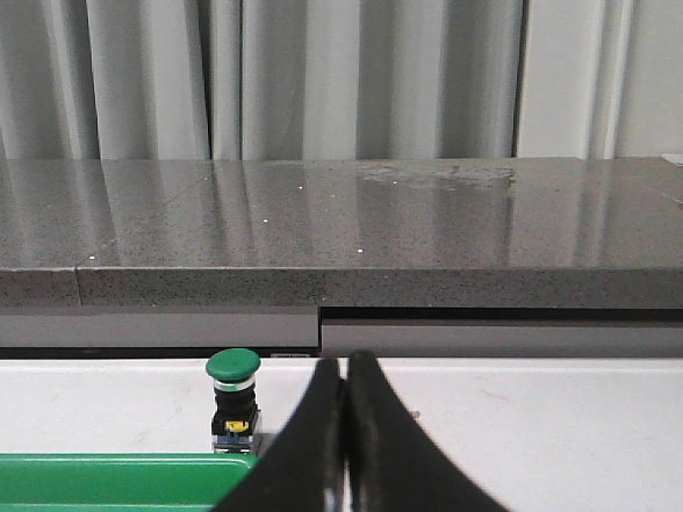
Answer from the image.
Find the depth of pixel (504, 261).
54.4 centimeters
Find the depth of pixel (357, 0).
99.5 centimeters
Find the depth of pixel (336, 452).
8.0 centimeters
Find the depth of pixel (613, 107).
99.9 centimeters
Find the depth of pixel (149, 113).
108.7 centimeters
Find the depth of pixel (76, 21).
102.1 centimeters
